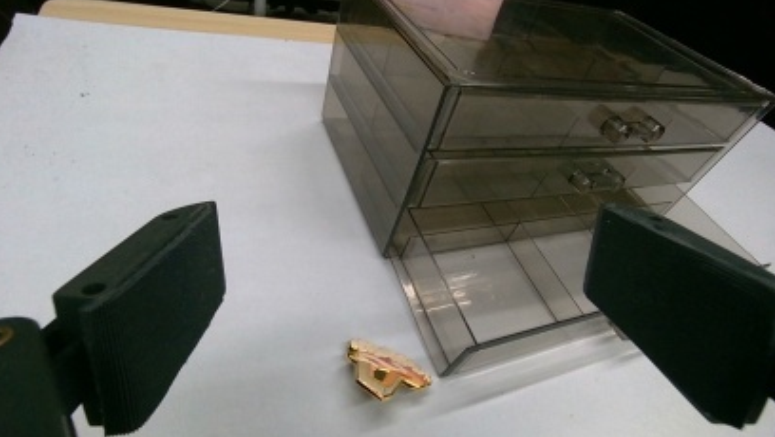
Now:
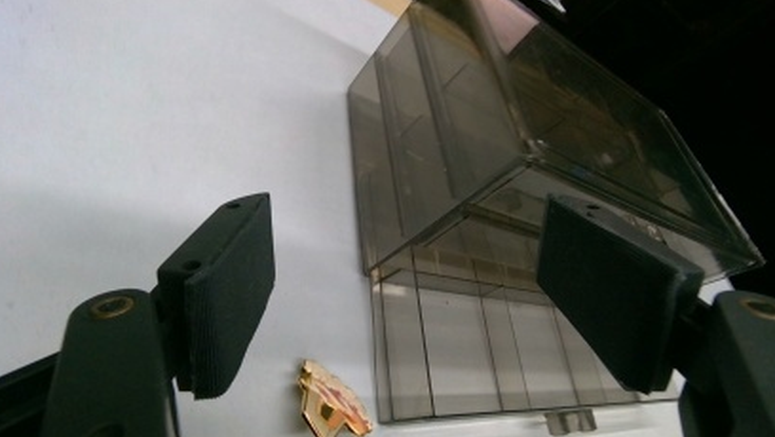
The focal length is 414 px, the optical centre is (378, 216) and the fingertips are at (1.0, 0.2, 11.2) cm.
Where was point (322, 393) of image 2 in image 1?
[372, 361]
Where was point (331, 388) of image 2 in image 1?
[380, 356]
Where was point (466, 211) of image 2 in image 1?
[436, 157]
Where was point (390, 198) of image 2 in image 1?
[378, 183]
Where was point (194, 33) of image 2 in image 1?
[180, 123]
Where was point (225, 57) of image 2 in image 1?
[210, 132]
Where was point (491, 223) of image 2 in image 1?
[475, 161]
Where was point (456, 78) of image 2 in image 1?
[390, 61]
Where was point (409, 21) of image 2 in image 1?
[343, 41]
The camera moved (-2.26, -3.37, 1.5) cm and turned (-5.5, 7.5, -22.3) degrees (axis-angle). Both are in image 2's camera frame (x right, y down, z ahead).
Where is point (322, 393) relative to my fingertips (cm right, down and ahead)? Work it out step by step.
In image 1: (372, 361)
Lens distortion: small
Corrected for the turn = (372, 361) rotated by (5.5, -7.5, 22.3) degrees = (273, 298)
Disparity in y = 298 − 393 = -95 px
Pixels from centre = 298 − 216 = 82 px
Depth = (focal length × move down − pixels from centre × move ahead) ÷ disparity = (414 × (-3.37) − 82 × 1.5) ÷ (-95) = (-1395.18 − 123) ÷ (-95) = -1518.18 ÷ (-95) = 16.0 cm
Right of the camera = (x − centre x) × depth ÷ focal length = (322 − 378) × 16.0 ÷ 414 = -2.2 cm
Down from the camera = (y − centre y) × depth ÷ focal length = (393 − 216) × 16.0 ÷ 414 = 6.8 cm
Offset = (right, down, depth) − fingertips = (-2.2, 6.8, 16.0) − (1.0, 0.2, 11.2) = (-3.2, 6.6, 4.8) cm
Between the fingers? no
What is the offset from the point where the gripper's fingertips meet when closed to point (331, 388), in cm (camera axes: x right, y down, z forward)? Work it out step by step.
In image 1: (380, 356)
Lens distortion: small
Corrected for the turn = (380, 356) rotated by (5.5, -7.5, 22.3) degrees = (282, 296)
Disparity in y = 296 − 388 = -92 px
Pixels from centre = 296 − 216 = 80 px
Depth = (focal length × move down − pixels from centre × move ahead) ÷ disparity = (414 × (-3.37) − 80 × 1.5) ÷ (-92) = (-1395.18 − 120) ÷ (-92) = -1515.18 ÷ (-92) = 16.5 cm
Right of the camera = (x − centre x) × depth ÷ focal length = (331 − 378) × 16.5 ÷ 414 = -1.9 cm
Down from the camera = (y − centre y) × depth ÷ focal length = (388 − 216) × 16.5 ÷ 414 = 6.9 cm
Offset = (right, down, depth) − fingertips = (-1.9, 6.9, 16.5) − (1.0, 0.2, 11.2) = (-2.9, 6.7, 5.3) cm
Between the fingers? no
